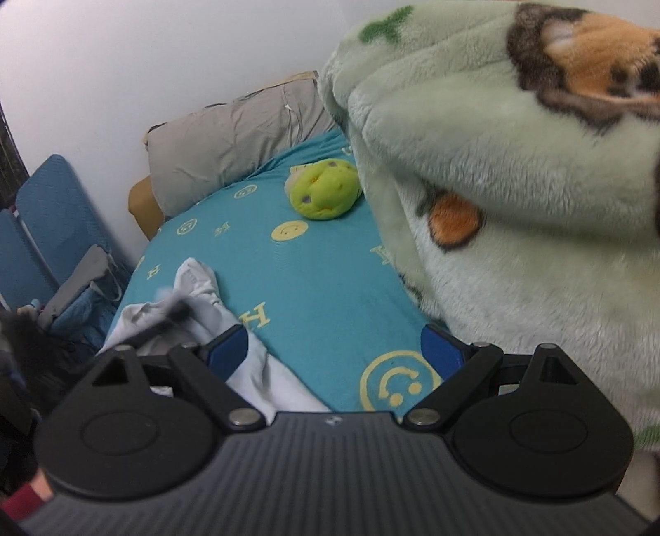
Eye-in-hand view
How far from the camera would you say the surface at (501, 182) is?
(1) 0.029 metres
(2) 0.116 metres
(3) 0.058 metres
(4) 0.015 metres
2
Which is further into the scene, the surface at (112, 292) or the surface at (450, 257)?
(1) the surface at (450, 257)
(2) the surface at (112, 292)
2
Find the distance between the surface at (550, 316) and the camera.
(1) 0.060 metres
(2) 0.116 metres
2
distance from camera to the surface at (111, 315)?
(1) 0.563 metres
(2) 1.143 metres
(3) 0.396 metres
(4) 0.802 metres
4
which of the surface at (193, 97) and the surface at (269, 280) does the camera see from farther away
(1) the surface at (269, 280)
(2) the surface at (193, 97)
2
